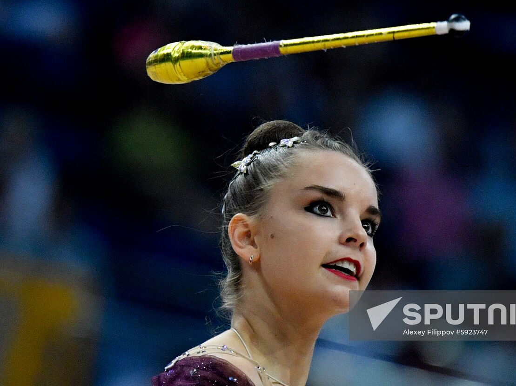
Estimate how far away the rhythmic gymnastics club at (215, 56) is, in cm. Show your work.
Edge pixels: (146, 63), (469, 30)
Real size ~ 34.1 cm
Size in the image = sqrt((469 - 146)**2 + (63 - 30)**2) = 325 px
Focal length ~ 6240 px
Depth = focal length * real size / size in the image = 6240 * 34.1 / 325 = 654.7 cm
